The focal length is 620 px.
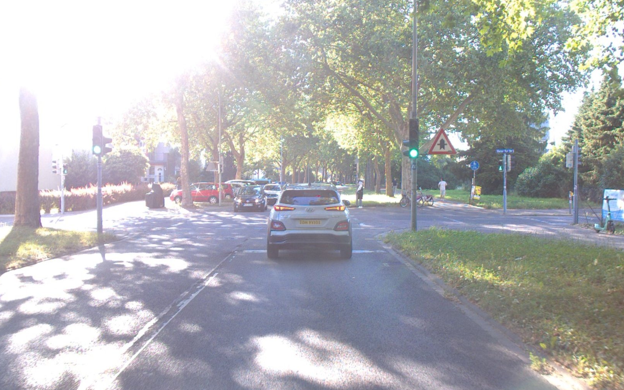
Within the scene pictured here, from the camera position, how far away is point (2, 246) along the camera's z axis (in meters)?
13.5

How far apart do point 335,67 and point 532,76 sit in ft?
38.4

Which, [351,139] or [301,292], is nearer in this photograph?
[301,292]

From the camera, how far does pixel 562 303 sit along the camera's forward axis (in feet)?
23.9

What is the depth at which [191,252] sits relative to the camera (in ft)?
46.9

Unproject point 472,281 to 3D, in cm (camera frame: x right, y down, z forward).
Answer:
(233, 120, 907)

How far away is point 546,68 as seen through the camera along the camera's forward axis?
36.6m

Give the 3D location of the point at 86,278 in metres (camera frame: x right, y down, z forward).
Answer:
(-3.76, 1.34, 10.43)

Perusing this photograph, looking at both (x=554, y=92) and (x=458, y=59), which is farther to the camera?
(x=554, y=92)

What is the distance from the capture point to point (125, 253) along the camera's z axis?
1440 centimetres

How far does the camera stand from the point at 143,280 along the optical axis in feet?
33.4

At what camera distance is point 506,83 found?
37348 millimetres

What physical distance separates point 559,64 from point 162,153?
52472mm

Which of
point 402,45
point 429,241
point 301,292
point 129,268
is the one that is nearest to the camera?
point 301,292

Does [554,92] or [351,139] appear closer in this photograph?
[554,92]

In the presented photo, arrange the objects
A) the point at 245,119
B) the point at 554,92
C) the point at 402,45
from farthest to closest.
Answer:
the point at 245,119
the point at 554,92
the point at 402,45

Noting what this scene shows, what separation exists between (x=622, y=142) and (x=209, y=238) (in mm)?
31462

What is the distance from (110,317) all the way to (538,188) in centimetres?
5612

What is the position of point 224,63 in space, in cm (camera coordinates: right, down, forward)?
(-503, -717, 3547)

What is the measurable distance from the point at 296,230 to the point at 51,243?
650 centimetres

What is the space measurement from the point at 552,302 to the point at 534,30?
10.4 metres

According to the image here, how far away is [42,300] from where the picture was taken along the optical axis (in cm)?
834

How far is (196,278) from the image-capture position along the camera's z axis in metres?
10.3
